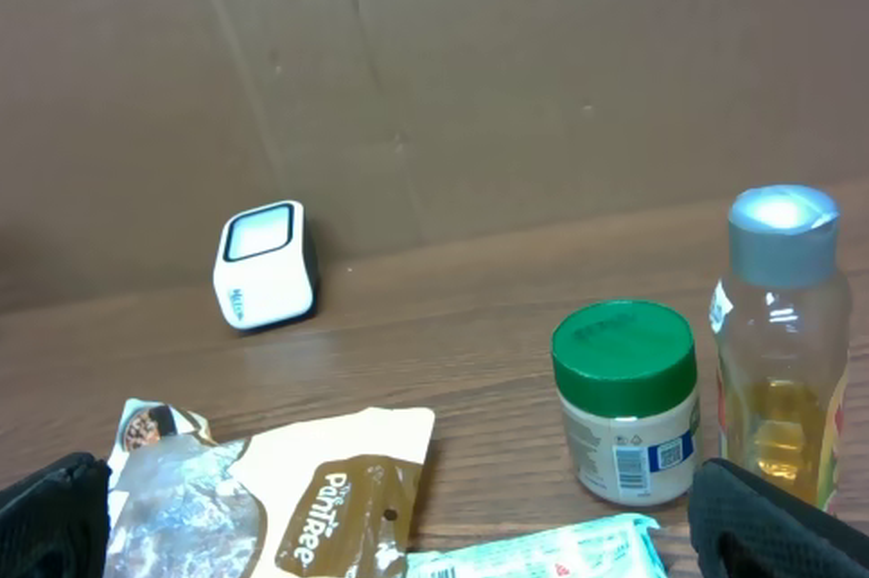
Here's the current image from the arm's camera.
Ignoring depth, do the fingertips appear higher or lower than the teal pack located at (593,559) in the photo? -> higher
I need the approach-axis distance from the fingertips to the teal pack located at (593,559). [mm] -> 104
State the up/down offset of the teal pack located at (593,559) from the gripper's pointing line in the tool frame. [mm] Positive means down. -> +144
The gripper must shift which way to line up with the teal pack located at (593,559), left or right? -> right
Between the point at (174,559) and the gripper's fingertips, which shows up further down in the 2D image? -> the point at (174,559)
